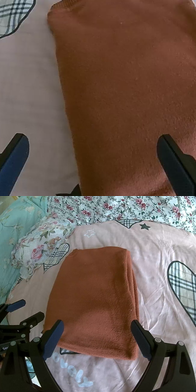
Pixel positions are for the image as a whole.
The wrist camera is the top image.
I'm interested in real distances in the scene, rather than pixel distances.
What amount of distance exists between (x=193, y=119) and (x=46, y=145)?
0.562 feet

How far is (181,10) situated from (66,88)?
0.204 metres

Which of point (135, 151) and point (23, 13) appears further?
point (23, 13)

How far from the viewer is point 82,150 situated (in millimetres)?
185

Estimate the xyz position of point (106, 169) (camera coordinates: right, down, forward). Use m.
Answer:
(0.008, 0.070, 0.171)

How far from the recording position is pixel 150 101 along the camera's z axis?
19.0 centimetres

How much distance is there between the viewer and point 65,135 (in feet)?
0.705

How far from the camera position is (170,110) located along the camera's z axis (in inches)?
7.25

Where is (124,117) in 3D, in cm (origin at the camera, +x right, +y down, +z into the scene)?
(2.7, 2.0, 18.6)

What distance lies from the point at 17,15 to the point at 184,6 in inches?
11.50

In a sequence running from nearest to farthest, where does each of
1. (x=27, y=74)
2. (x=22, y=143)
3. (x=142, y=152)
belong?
1. (x=22, y=143)
2. (x=142, y=152)
3. (x=27, y=74)

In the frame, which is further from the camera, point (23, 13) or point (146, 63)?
point (23, 13)

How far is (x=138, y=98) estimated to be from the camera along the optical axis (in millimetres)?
192

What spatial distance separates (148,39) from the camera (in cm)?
22.2

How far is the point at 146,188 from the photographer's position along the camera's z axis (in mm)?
162

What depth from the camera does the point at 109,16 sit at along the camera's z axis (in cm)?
24.3

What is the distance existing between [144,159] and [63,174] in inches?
3.65

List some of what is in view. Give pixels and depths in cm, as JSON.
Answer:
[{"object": "pink bed sheet", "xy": [1, 100], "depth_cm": 23.9}, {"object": "rust-brown knit garment", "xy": [141, 79], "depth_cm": 20.1}]
